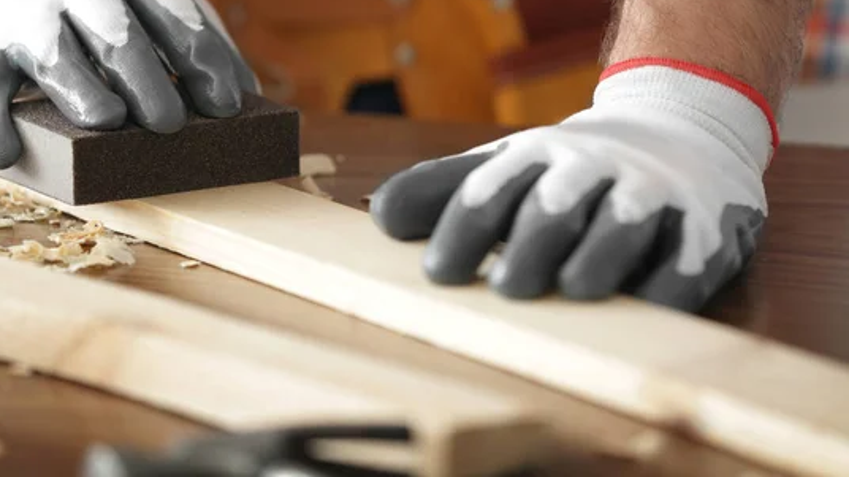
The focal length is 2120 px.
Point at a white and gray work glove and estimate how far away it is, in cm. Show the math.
Pixel: (602, 195)
Endpoints: (393, 236), (770, 157)
Apparent size = √((770 − 393)² + (236 − 157)²) = 385 px
Real size ≈ 14.4 cm
Distance from the camera = focal length × real size / apparent size = 2120 × 14.4 / 385 = 79.3 cm
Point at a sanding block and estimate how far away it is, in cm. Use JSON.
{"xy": [151, 154], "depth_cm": 87.7}
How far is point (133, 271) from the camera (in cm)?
84.3
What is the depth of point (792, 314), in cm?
80.1
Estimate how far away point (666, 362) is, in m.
0.728
